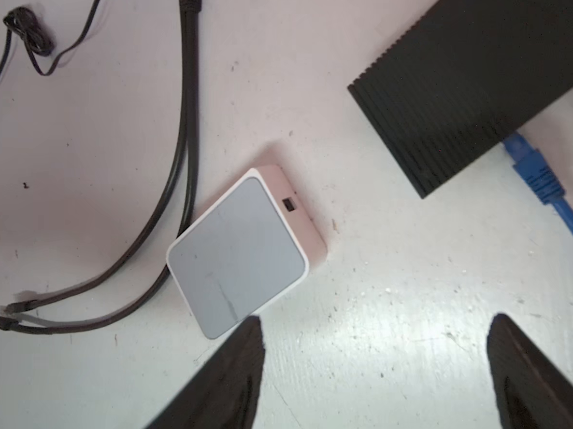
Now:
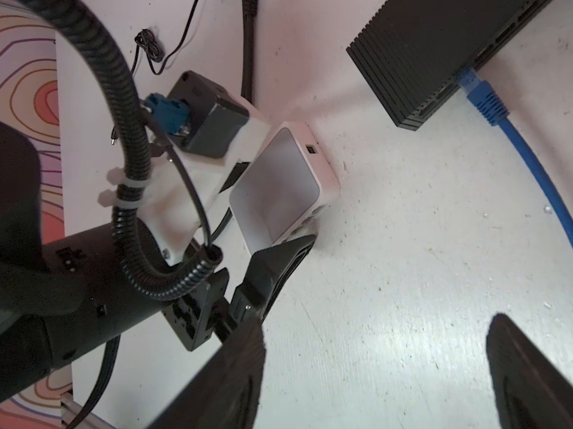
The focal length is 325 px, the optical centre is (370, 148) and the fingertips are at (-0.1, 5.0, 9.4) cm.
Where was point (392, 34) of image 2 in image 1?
[414, 77]
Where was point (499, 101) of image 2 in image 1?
[555, 177]
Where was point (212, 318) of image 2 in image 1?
out of view
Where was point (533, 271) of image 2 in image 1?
out of view
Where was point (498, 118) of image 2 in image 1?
[554, 199]
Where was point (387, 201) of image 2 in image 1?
[393, 273]
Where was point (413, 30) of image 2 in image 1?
[447, 75]
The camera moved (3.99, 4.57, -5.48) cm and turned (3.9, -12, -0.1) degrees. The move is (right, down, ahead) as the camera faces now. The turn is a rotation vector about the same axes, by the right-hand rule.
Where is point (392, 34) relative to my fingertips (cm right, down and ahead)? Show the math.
Same point in image 1: (414, 77)
Lens distortion: small
Without the rotation = (414, 77) rotated by (-3.9, 12, 0.1) degrees = (486, 97)
Shift in x = 486 - 392 = 94 px
Pixels from centre = 486 - 370 = 116 px
Depth = (focal length * move right - pixels from centre * move ahead) / shift = (325 * 3.99 - 116 * (-5.48)) / 94 = (1296.75 - (-635.68)) / 94 = 1932.43 / 94 = 20.6 cm
Right of the camera: about 1.4 cm
Down from the camera: about -6.8 cm
From the fingertips = (right, down, depth) - fingertips = (1.4, -6.8, 20.6) - (-0.1, 5.0, 9.4) = (1.5, -11.8, 11.2) cm
Between the fingers? no
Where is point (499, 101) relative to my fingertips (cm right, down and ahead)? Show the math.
Same point in image 1: (555, 177)
Lens distortion: small
Without the rotation = (555, 177) rotated by (-3.9, 12, 0.1) degrees = (661, 207)
Shift in x = 661 - 499 = 162 px
Pixels from centre = 661 - 370 = 291 px
Depth = (focal length * move right - pixels from centre * move ahead) / shift = (325 * 3.99 - 291 * (-5.48)) / 162 = (1296.75 - (-1594.68)) / 162 = 2891.43 / 162 = 17.8 cm
Right of the camera: about 7.1 cm
Down from the camera: about -2.4 cm
From the fingertips = (right, down, depth) - fingertips = (7.1, -2.4, 17.8) - (-0.1, 5.0, 9.4) = (7.2, -7.4, 8.4) cm
Between the fingers? no
